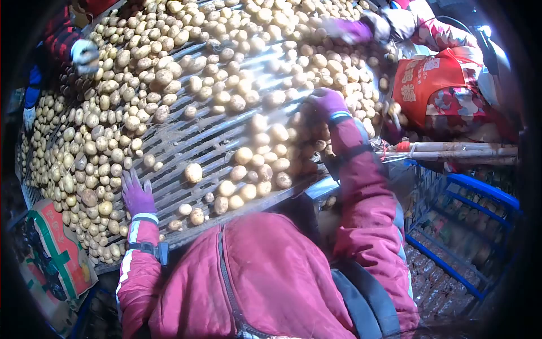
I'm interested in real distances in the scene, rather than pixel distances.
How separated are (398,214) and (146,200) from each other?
0.62m

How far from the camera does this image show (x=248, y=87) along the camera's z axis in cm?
43.8

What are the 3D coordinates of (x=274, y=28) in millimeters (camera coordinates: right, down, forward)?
(23, -441, 401)

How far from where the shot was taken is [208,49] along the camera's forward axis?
384 millimetres

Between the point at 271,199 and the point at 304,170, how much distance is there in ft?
0.44

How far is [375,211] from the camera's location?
0.26 meters

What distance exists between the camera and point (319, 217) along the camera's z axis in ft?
1.93

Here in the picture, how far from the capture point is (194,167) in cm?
44.4

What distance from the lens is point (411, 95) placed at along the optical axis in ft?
1.35

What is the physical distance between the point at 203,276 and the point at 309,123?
0.46 m

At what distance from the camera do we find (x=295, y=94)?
0.48 metres

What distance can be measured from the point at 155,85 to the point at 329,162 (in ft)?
1.69

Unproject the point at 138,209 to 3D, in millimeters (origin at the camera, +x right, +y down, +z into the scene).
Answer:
(-371, 108, 393)

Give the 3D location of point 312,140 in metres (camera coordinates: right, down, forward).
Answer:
(0.139, -0.095, 0.513)

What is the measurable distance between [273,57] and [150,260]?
64.5cm

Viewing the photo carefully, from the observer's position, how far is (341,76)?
0.46m

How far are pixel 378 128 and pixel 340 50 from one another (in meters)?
0.32

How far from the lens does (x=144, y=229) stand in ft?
1.18
